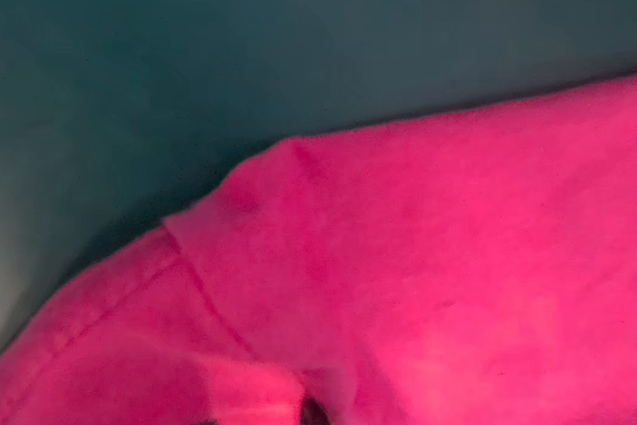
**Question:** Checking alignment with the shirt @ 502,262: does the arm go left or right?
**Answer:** right

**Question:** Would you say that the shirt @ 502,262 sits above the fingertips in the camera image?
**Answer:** yes

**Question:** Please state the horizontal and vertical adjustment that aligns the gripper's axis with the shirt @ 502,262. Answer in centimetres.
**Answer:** 6.4 cm to the right; 2.1 cm up

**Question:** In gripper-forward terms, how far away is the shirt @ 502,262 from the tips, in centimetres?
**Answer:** 2.2 cm

